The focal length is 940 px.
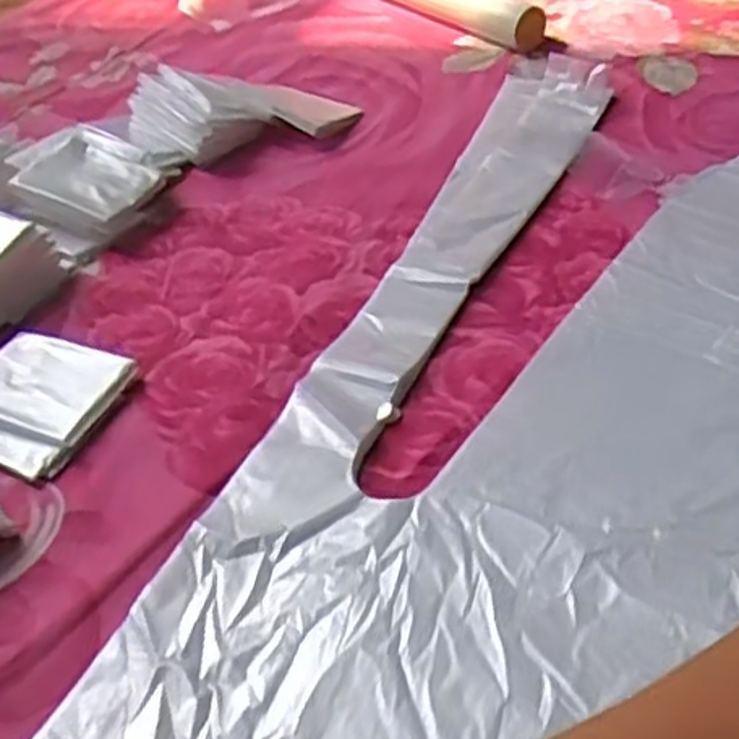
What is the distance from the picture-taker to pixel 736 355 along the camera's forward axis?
48.3 centimetres

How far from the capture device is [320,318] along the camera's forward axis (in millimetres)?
555

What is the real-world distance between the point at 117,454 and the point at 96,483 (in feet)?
0.063

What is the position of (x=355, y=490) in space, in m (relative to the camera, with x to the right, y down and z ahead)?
(-0.006, 0.057, 0.458)

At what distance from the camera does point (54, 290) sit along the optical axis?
605 millimetres

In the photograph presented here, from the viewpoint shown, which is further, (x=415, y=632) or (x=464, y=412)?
(x=464, y=412)

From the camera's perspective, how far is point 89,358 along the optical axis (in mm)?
535

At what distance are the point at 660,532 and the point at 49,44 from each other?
28.83 inches

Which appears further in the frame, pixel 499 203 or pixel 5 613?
pixel 499 203

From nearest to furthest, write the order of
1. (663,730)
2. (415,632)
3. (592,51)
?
(663,730), (415,632), (592,51)

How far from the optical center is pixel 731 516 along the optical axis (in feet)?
1.375

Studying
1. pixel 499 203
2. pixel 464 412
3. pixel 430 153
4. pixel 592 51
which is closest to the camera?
pixel 464 412

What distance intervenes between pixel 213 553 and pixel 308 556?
4.4 centimetres

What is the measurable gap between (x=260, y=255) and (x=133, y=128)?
7.30 inches

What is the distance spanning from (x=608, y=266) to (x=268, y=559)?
26.8 cm

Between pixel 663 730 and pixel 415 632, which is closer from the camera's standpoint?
pixel 663 730

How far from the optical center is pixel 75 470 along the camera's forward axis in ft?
1.617

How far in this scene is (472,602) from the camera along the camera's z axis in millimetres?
407

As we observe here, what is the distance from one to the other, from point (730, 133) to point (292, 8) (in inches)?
17.23

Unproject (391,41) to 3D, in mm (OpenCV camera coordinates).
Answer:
(19, -286, 798)

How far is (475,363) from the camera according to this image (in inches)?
20.35

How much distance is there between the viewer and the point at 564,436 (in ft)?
1.518

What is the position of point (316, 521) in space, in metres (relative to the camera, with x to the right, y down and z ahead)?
(-0.024, 0.070, 0.447)
